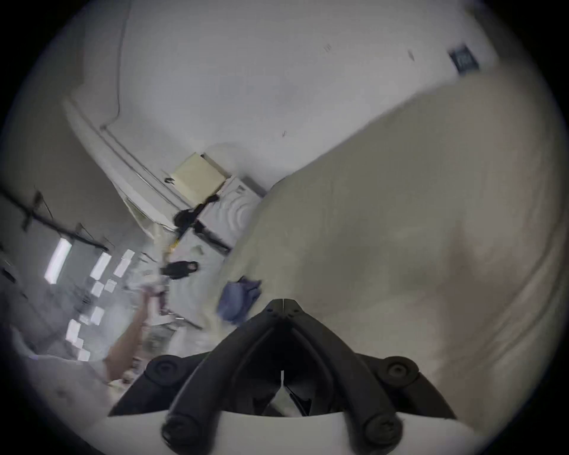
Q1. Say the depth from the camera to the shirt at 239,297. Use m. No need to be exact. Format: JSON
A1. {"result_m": 0.51}

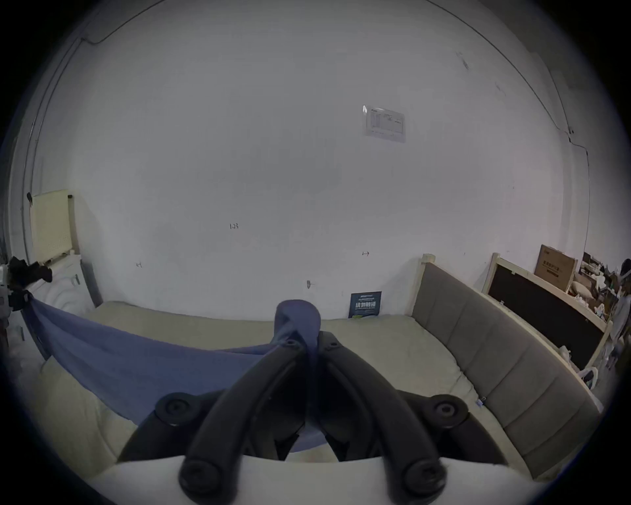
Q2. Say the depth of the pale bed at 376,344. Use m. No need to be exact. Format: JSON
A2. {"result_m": 0.71}

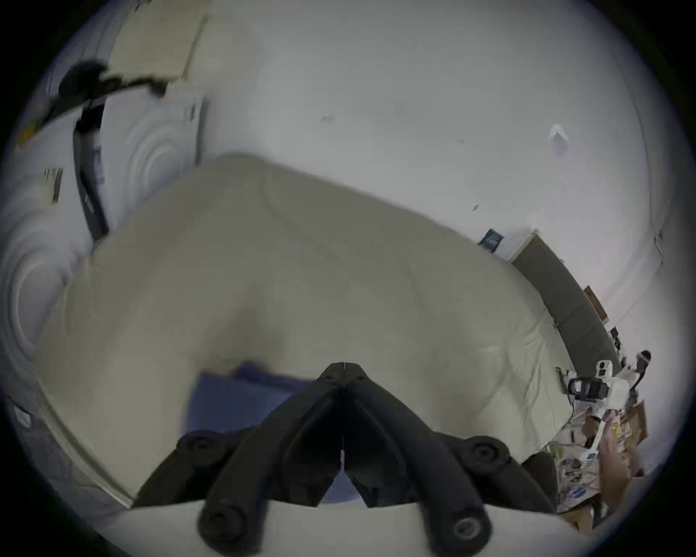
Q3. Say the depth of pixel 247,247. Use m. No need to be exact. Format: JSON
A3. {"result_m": 0.40}

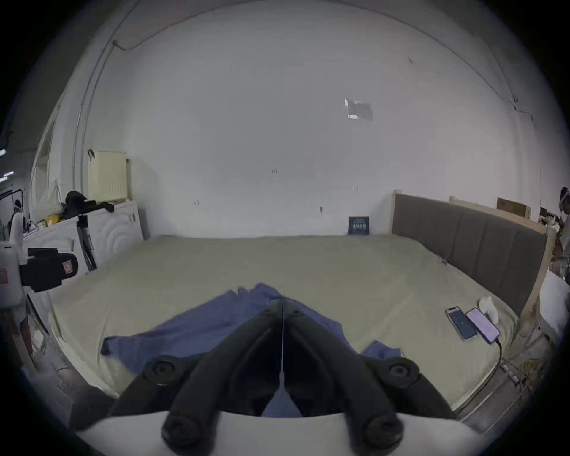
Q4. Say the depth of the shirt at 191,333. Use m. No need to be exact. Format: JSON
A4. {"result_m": 0.35}

